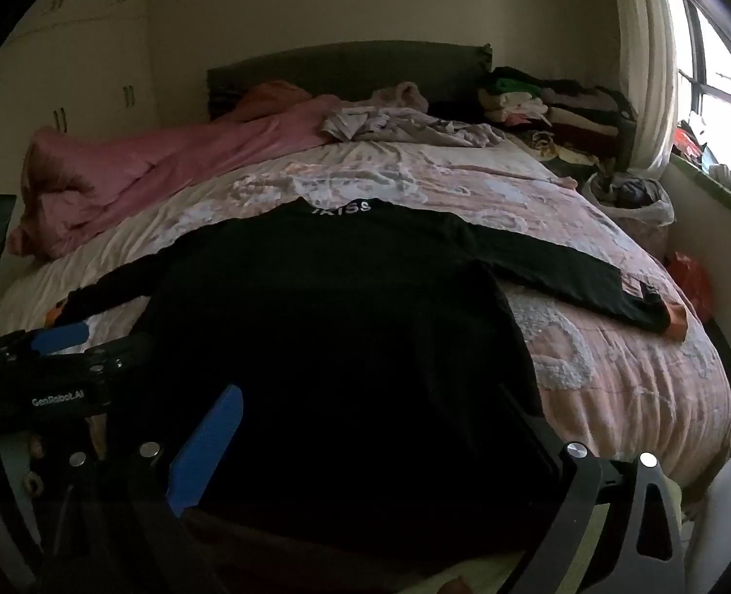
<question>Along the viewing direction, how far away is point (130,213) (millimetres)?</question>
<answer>691mm</answer>
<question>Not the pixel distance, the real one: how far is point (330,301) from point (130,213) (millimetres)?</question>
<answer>848mm</answer>
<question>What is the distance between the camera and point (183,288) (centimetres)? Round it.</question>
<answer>31cm</answer>
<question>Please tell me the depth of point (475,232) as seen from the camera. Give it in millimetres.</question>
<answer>408mm</answer>
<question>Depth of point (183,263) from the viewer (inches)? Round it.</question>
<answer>14in</answer>
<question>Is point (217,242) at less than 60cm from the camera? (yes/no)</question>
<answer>yes</answer>
